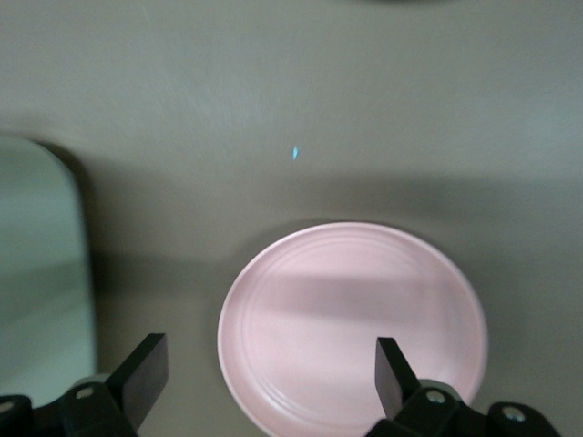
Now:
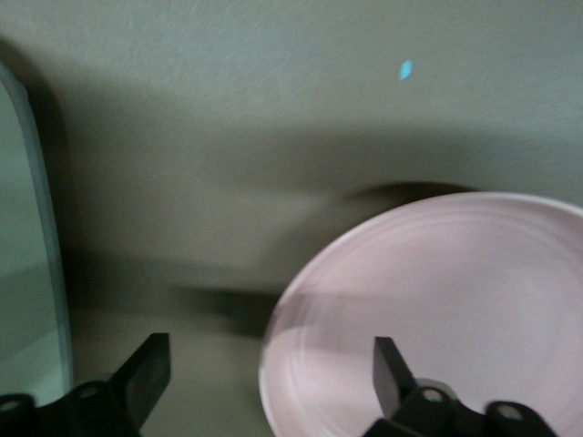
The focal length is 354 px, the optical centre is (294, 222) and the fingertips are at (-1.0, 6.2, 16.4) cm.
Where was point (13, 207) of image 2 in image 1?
[58, 233]
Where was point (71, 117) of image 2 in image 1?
[101, 186]
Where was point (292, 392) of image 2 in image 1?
[241, 350]
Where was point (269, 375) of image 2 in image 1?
[224, 337]
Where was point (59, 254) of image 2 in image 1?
[89, 256]
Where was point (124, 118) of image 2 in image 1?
[133, 187]
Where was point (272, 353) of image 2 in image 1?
[226, 321]
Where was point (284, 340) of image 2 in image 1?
[235, 313]
